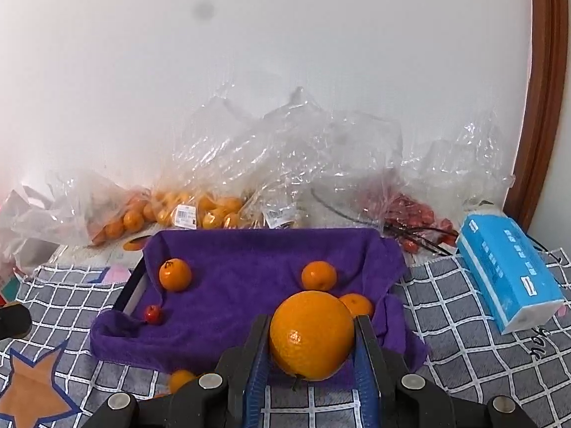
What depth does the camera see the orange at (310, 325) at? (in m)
0.099
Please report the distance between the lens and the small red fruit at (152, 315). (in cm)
32.1
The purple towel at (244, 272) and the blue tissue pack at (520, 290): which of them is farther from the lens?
purple towel
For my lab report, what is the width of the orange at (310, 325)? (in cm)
3.0
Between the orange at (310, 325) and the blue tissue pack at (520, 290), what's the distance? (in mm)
286
